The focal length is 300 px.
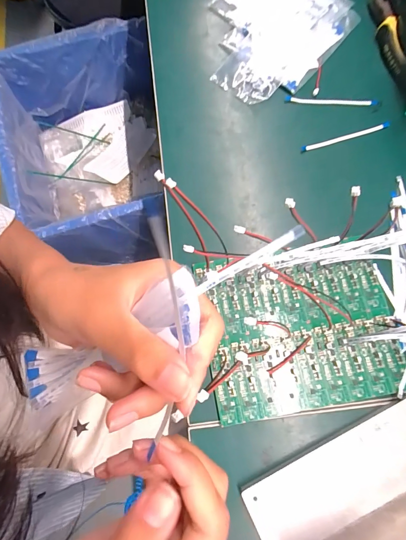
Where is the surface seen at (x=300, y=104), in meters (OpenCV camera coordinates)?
(0.126, -0.214, 0.388)

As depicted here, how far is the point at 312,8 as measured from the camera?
1.320 ft

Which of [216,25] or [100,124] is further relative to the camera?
[100,124]

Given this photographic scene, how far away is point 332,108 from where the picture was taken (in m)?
0.386

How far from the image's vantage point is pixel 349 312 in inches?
12.70

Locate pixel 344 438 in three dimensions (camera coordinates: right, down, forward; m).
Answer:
(0.135, 0.161, 0.287)

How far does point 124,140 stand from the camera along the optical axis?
724 mm

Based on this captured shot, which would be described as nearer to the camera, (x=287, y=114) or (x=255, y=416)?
(x=255, y=416)

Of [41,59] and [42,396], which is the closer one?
[42,396]

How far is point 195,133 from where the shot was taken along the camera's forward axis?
1.233 ft

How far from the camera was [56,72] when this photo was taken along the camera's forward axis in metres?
0.622

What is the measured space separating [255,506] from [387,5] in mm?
620

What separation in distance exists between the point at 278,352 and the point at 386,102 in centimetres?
34.9

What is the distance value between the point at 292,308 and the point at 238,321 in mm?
60

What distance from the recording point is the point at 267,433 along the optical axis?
0.983 ft

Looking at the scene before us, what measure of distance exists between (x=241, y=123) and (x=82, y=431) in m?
0.437

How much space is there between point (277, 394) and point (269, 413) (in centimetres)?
2.0

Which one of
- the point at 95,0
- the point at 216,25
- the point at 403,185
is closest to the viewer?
the point at 403,185

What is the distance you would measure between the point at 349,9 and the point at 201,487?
0.567 meters

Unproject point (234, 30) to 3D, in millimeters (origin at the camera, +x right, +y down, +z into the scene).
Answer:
(42, -324, 408)

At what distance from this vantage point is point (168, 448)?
13.3 centimetres

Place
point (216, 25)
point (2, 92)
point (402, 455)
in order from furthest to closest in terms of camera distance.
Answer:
1. point (2, 92)
2. point (216, 25)
3. point (402, 455)

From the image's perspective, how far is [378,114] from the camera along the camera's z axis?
0.384m
